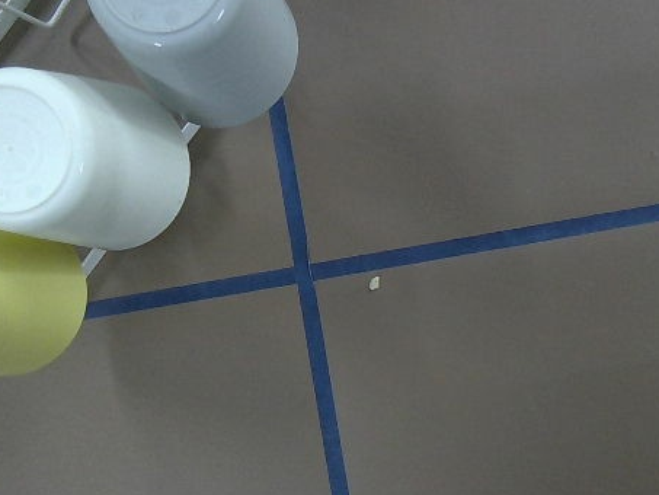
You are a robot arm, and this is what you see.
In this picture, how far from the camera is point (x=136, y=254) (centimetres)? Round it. 40 cm
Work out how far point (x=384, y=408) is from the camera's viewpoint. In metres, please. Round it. 0.37 m
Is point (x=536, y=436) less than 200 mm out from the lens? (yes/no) no
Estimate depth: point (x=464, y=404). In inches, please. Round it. 15 in
